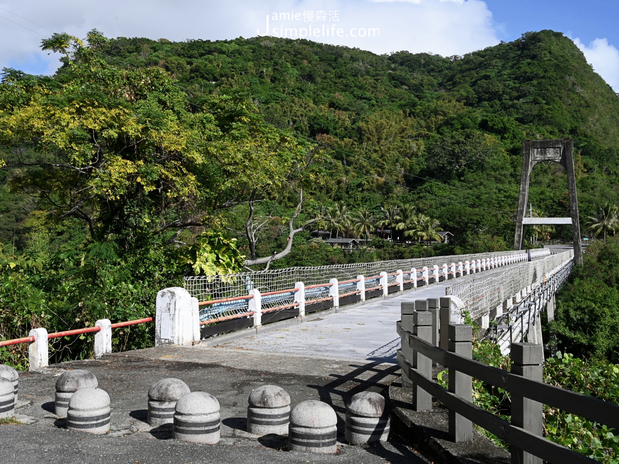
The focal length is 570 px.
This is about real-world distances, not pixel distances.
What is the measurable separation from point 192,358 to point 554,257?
106ft

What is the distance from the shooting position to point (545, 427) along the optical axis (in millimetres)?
6358

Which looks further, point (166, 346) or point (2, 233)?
point (2, 233)

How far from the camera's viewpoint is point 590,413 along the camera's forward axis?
2.97m

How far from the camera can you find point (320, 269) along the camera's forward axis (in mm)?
17928

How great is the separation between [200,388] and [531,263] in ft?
67.6

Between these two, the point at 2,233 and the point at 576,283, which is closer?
the point at 576,283

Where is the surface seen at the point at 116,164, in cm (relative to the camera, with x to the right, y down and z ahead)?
(-530, -186, 1568)

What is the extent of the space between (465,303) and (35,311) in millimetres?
7672

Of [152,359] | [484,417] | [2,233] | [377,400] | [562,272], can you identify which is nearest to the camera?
[484,417]

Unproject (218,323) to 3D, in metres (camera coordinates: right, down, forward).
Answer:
(-1.85, 1.85, 11.68)

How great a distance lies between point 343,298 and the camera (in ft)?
59.5

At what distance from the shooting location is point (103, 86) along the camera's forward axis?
1877 cm

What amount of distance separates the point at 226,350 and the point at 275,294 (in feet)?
13.3

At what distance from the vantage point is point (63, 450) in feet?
14.4

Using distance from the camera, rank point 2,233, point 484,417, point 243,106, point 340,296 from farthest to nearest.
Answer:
point 2,233 → point 243,106 → point 340,296 → point 484,417

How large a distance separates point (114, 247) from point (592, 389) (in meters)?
11.2

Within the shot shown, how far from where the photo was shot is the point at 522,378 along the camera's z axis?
3.46m

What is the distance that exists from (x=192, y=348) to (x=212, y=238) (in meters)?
6.89

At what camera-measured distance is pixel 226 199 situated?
70.9ft

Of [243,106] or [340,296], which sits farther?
[243,106]

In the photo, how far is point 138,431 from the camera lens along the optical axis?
16.9 ft

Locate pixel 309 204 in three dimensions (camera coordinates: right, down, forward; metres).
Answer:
(0.01, -1.43, 29.97)
